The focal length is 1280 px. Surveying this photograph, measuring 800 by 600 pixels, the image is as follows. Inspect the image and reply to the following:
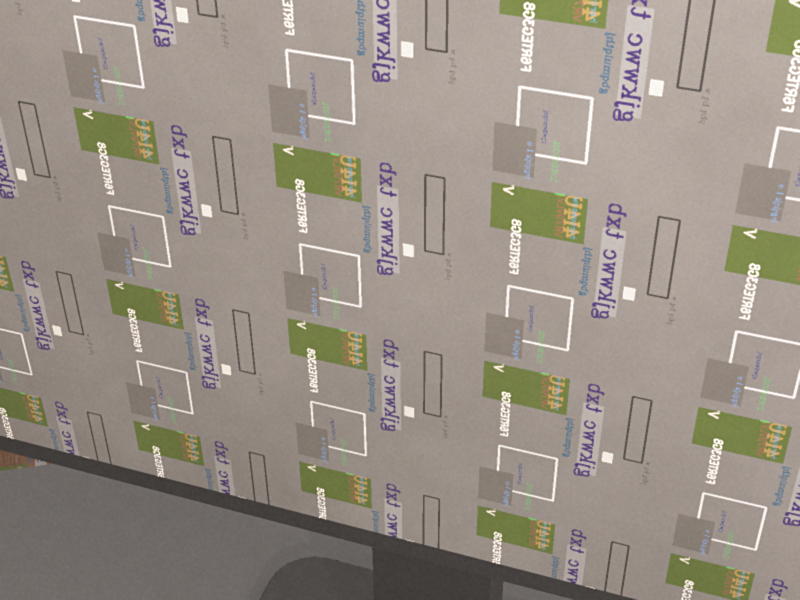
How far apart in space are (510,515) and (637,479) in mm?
60

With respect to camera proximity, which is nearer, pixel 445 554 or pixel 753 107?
pixel 753 107

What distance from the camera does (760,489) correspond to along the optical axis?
1.510 feet

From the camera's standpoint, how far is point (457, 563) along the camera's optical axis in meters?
0.542

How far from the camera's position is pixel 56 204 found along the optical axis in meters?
0.491

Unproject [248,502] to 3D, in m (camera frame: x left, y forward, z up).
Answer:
(0.067, 0.564, -0.089)

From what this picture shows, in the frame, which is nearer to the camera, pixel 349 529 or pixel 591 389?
pixel 591 389

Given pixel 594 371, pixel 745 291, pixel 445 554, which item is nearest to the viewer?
pixel 745 291

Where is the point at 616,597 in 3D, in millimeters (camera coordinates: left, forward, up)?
(-88, 522, -121)

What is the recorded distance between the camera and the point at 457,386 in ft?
1.571

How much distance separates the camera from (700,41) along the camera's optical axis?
0.365 m

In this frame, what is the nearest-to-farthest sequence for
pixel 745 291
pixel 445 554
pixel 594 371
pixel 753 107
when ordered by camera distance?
pixel 753 107 → pixel 745 291 → pixel 594 371 → pixel 445 554

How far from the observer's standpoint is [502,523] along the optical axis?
51.7 cm

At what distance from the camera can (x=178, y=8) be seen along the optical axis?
41.7 centimetres

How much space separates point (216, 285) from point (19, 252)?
0.088 m

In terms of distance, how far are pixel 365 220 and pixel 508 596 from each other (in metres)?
0.331

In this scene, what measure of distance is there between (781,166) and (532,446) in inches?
6.09

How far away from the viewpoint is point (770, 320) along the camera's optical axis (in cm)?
41.5

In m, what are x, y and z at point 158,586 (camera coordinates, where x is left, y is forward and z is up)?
(0.134, 0.713, -0.160)

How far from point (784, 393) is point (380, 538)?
0.195 metres

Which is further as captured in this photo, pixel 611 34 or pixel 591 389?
pixel 591 389

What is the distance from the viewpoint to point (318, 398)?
0.508 metres

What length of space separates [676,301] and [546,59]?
0.095 metres
